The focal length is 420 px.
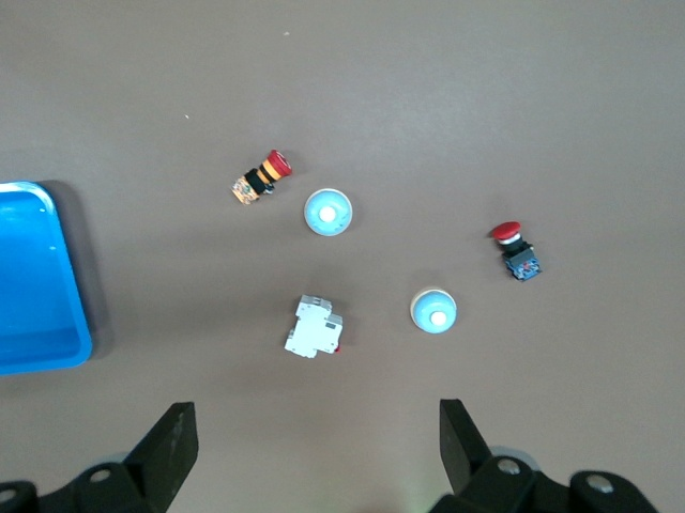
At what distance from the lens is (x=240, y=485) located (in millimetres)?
667

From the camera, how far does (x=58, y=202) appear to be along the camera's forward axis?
0.565 metres

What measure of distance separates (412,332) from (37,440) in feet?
2.009

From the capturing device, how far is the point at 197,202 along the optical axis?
0.566 meters

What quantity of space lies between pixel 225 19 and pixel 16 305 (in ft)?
1.639

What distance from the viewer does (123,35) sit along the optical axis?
1.704ft

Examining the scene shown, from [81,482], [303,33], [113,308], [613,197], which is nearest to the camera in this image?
[81,482]

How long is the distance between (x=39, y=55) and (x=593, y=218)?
0.764 m

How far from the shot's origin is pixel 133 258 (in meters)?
0.583

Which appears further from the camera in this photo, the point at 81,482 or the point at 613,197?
the point at 613,197

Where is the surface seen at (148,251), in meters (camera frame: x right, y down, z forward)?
(-0.277, -0.009, 0.581)

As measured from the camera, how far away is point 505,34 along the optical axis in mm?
518

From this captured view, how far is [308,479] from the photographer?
0.664m

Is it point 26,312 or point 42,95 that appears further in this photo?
point 26,312

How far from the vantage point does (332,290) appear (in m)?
0.593

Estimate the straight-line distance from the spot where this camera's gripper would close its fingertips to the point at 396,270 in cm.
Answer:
43.4

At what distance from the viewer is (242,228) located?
57.3 centimetres

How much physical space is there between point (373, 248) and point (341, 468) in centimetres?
36.2

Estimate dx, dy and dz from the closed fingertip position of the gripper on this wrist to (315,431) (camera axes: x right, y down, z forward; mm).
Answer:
(-36, 211, 480)

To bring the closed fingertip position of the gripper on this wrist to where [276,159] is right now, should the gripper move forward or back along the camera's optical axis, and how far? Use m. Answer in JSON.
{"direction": "forward", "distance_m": 0.359}

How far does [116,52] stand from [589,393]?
0.822 metres

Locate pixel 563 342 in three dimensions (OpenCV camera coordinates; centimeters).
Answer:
(32.4, 12.5, 61.0)

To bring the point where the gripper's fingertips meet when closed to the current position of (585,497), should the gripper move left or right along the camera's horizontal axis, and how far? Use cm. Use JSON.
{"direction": "right", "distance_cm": 6.5}

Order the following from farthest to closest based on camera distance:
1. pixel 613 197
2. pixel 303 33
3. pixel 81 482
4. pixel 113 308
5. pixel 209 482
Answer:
pixel 209 482
pixel 113 308
pixel 613 197
pixel 303 33
pixel 81 482

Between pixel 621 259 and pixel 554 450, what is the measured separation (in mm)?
317

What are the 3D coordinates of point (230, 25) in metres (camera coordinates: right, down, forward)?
(-0.144, -0.294, 0.517)

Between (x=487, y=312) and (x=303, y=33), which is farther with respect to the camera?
(x=487, y=312)
